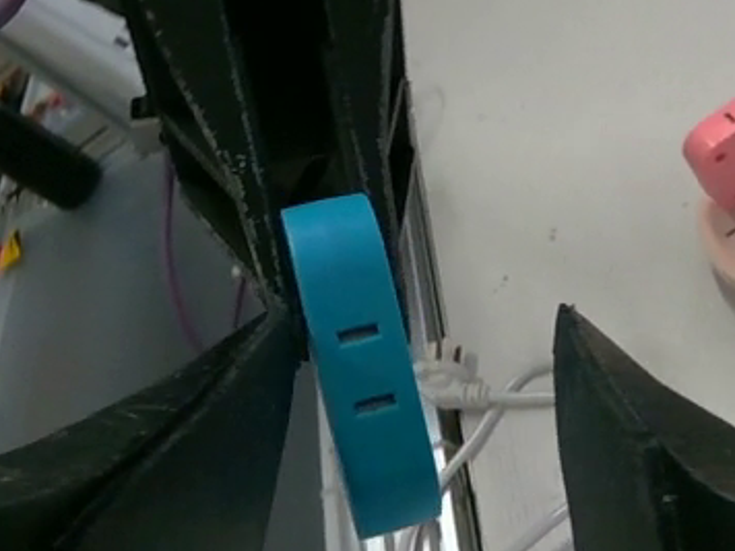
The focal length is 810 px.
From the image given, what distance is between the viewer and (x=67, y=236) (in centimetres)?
92.1

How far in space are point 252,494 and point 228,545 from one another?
0.01 m

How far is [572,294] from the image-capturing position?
1.540 ft

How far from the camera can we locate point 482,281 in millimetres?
519

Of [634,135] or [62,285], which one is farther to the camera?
[62,285]

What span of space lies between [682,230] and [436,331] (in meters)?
0.17

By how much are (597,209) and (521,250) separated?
0.181ft

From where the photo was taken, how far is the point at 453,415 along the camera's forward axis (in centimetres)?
48.3

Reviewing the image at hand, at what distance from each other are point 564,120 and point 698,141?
18.6 cm

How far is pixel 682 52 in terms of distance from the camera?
1.637 ft

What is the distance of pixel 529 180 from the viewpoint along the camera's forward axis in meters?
0.53

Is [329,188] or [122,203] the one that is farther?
[122,203]

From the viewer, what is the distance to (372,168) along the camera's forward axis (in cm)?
18.4

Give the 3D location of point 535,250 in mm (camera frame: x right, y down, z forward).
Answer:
(106, -16, 503)

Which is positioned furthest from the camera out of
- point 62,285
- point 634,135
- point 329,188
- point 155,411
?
point 62,285

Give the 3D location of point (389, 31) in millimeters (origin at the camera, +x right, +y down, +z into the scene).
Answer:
(5, -57, 188)

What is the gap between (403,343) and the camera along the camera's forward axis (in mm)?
151

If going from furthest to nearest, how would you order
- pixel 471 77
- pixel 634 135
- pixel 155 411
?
pixel 471 77 > pixel 634 135 > pixel 155 411

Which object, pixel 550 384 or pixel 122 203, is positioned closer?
pixel 550 384

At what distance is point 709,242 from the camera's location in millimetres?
396

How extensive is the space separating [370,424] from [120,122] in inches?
27.99

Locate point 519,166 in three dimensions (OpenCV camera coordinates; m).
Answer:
(0.104, -0.075, 0.544)

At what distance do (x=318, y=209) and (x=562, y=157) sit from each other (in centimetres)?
40.0
